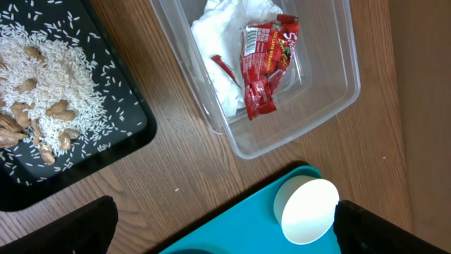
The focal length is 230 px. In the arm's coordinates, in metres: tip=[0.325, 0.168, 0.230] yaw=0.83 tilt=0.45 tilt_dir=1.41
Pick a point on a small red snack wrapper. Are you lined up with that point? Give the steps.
Small red snack wrapper: at (270, 38)
Where the gripper would land: (160, 117)
Offset right in the image ~ 0.121 m
Offset up in the image ~ 0.099 m
Image right, in the arm's axes = (cos(yaw), sin(yaw)) = (cos(0.83), sin(0.83)) = (0.675, 0.738)
Image up, in the arm's axes = (-sin(yaw), cos(yaw)) = (-0.738, 0.675)
Move = offset right * image right + offset up * image up = 0.121 * (0.675, 0.738) + 0.099 * (-0.738, 0.675) = (0.009, 0.156) m
Goal = tip + move = (0.325, 0.168) + (0.009, 0.156) = (0.334, 0.324) m
Distance to move = sqrt(0.009**2 + 0.156**2) = 0.156 m
Lined up (within 0.02 m)? 0.156 >= 0.02, so no
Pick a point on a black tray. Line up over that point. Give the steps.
Black tray: at (43, 180)
Where the gripper would land: (160, 117)
Offset right in the image ~ -0.142 m
Offset up in the image ~ -0.069 m
Image right, in the arm's axes = (cos(yaw), sin(yaw)) = (cos(0.83), sin(0.83)) = (0.675, 0.738)
Image up, in the arm's axes = (-sin(yaw), cos(yaw)) = (-0.738, 0.675)
Move = offset right * image right + offset up * image up = -0.142 * (0.675, 0.738) + (-0.069) * (-0.738, 0.675) = (-0.045, -0.151) m
Goal = tip + move = (0.325, 0.168) + (-0.045, -0.151) = (0.280, 0.017) m
Distance to move = sqrt((-0.045)**2 + (-0.151)**2) = 0.158 m
Lined up to begin with (within 0.02 m)? 0.158 >= 0.02, so no
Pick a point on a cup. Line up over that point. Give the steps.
Cup: at (306, 201)
Where the gripper would land: (160, 117)
Offset right in the image ~ 0.221 m
Offset up in the image ~ -0.146 m
Image right, in the arm's axes = (cos(yaw), sin(yaw)) = (cos(0.83), sin(0.83)) = (0.675, 0.738)
Image up, in the arm's axes = (-sin(yaw), cos(yaw)) = (-0.738, 0.675)
Move = offset right * image right + offset up * image up = 0.221 * (0.675, 0.738) + (-0.146) * (-0.738, 0.675) = (0.257, 0.065) m
Goal = tip + move = (0.325, 0.168) + (0.257, 0.065) = (0.582, 0.233) m
Distance to move = sqrt(0.257**2 + 0.065**2) = 0.265 m
Lined up to begin with (within 0.02 m)? 0.265 >= 0.02, so no
